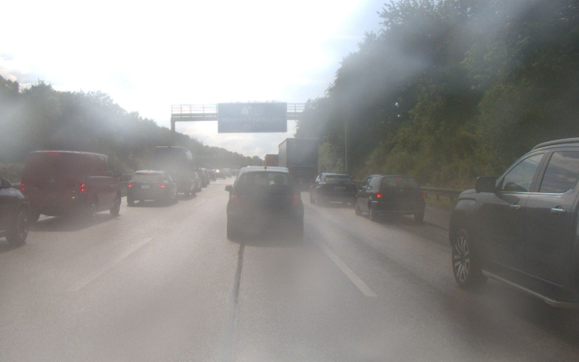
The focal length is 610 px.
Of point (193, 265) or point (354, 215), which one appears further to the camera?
point (354, 215)

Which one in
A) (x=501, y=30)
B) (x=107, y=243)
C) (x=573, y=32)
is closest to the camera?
(x=107, y=243)

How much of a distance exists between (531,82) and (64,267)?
26.8 metres

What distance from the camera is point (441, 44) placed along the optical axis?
50.6 meters

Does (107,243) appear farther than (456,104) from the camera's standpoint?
No

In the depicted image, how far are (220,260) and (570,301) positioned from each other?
6085 millimetres

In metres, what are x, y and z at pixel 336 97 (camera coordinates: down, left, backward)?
(-10.41, -6.16, -79.56)

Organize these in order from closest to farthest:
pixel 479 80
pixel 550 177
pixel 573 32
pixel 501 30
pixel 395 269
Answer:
pixel 550 177 < pixel 395 269 < pixel 573 32 < pixel 501 30 < pixel 479 80

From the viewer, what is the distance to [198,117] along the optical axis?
230 ft

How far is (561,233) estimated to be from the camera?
19.6 feet

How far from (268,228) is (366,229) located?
3614 millimetres

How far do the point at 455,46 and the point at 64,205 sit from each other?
34.7 metres

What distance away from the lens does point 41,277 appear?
861cm

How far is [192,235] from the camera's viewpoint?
14.1m

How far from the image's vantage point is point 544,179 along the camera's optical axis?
6377mm

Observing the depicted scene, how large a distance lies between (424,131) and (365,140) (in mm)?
20604

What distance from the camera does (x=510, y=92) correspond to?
2894cm

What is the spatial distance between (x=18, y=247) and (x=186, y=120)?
59120mm

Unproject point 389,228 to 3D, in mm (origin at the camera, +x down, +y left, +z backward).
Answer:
(1214, -2711, -16644)

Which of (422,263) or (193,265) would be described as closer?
(193,265)

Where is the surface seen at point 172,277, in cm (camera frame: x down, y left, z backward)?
(131, 166, -861)

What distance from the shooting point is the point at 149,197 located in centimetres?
2504

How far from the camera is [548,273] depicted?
6.14 m
